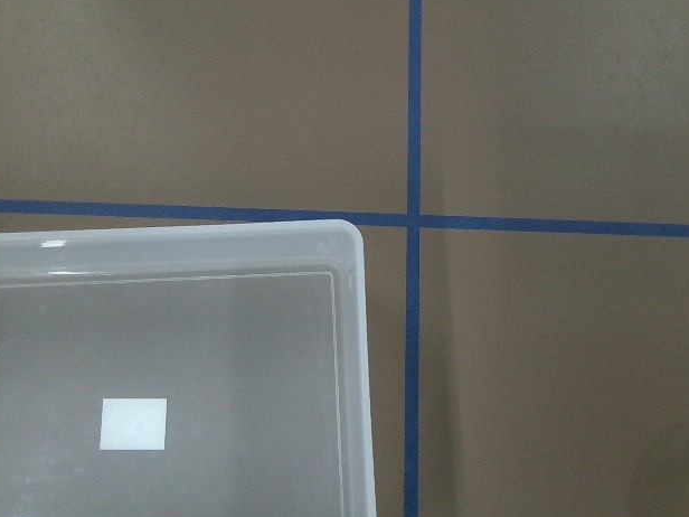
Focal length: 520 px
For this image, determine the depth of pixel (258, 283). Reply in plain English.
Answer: About 15 inches.
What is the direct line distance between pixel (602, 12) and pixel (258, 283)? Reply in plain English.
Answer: That's roughly 14 inches.
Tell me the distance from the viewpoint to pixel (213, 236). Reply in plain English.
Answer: Around 12 inches.
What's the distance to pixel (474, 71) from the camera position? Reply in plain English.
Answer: It's roughly 17 inches from the lens.
